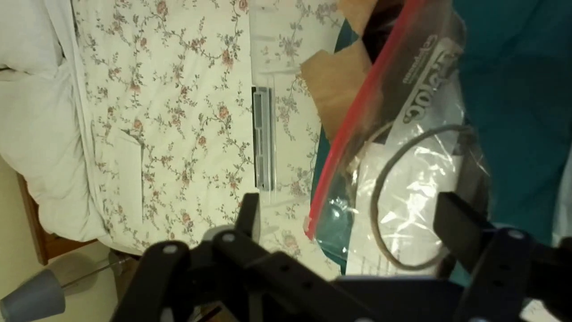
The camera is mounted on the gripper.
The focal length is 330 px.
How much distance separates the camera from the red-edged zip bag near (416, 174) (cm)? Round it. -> Roughly 25 centimeters.
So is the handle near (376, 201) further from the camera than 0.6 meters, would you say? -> No.
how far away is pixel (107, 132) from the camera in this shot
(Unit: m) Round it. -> Roughly 1.10 meters.
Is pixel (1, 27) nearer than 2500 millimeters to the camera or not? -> Yes.
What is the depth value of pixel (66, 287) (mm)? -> Roughly 1553 millimeters.
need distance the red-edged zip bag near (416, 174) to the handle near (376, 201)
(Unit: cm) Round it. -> Roughly 4 centimeters.
